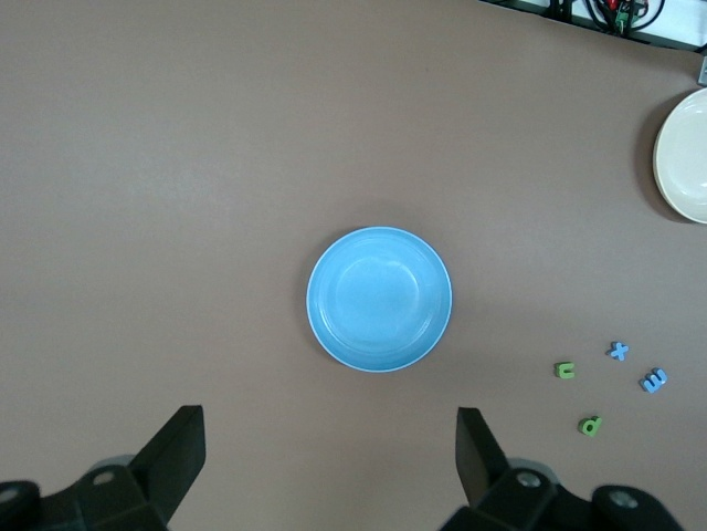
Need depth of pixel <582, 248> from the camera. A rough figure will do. ~0.64m
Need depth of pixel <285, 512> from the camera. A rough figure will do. ~0.62m
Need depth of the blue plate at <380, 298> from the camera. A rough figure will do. ~0.60m
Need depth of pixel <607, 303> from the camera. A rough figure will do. ~0.65m
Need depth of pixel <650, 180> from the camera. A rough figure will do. ~0.65m
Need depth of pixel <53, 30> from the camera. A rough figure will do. ~0.54m
